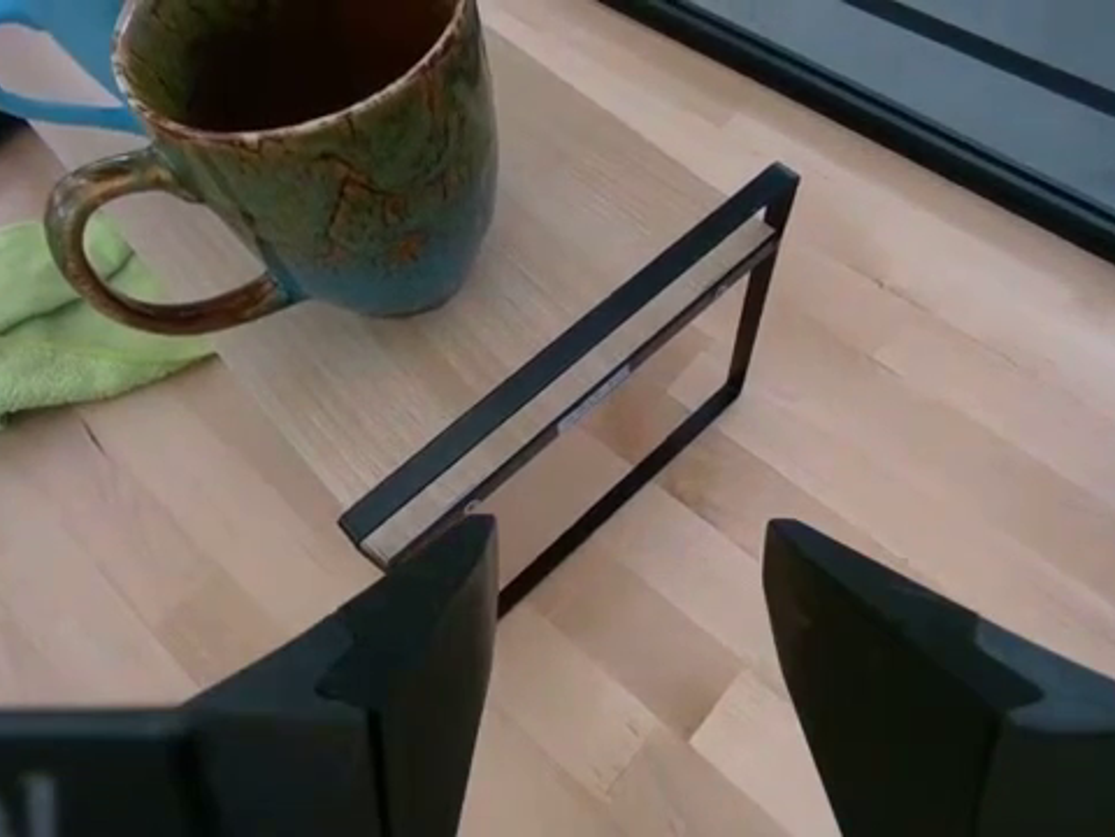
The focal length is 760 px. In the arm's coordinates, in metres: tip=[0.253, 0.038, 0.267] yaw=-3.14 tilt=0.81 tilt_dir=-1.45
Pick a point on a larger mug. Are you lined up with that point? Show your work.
Larger mug: at (307, 68)
Where the gripper would land if lowered straight down: (666, 707)
Error right in the picture ≈ -0.110 m
Error up in the picture ≈ 0.184 m
Picture right, in the arm's axes = (cos(yaw), sin(yaw)) = (cos(-3.14), sin(-3.14)) = (-1.000, -0.002)
Picture up, in the arm's axes = (-sin(yaw), cos(yaw)) = (0.002, -1.000)
Move = error right · picture right + error up · picture up = -0.110 · (-1.000, -0.002) + 0.184 · (0.002, -1.000) = (0.110, -0.184) m
Target = tip + move = (0.253, 0.038) + (0.110, -0.184) = (0.363, -0.146) m
Length of the move = √(0.110² + (-0.184)²) = 0.214 m
Lined up (within 0.02 m)? 0.214 ≥ 0.02, so no
